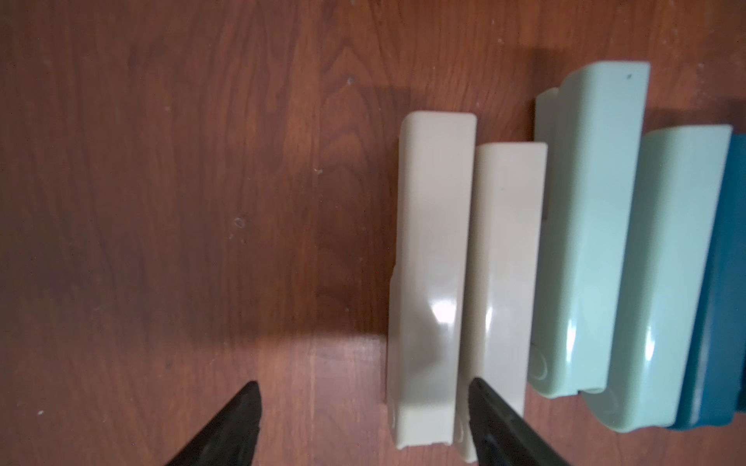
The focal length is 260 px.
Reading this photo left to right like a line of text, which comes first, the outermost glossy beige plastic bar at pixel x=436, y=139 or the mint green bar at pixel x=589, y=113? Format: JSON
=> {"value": "the outermost glossy beige plastic bar"}
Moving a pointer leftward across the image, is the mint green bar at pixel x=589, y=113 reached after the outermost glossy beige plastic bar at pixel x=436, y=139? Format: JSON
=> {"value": "no"}
